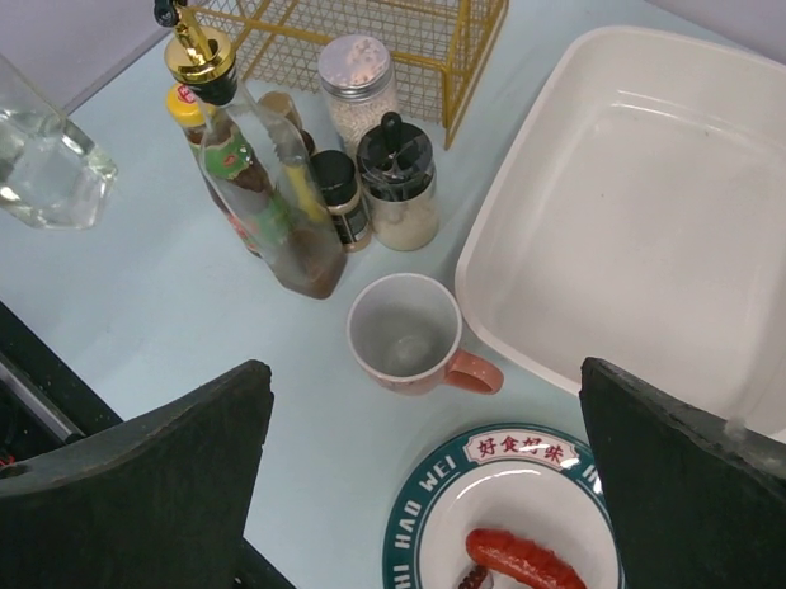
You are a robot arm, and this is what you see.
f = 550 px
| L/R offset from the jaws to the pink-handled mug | Left by 0.017 m. |
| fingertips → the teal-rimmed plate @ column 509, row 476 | 0.312 m. |
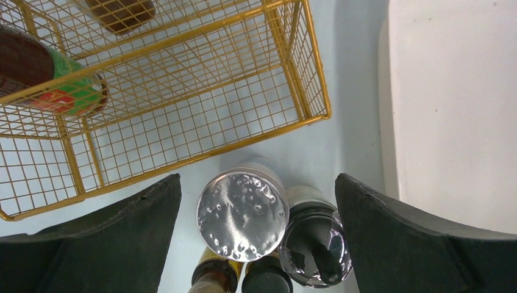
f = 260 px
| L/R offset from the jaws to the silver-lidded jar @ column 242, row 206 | Left by 0.009 m. |
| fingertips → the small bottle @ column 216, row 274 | 0.094 m. |
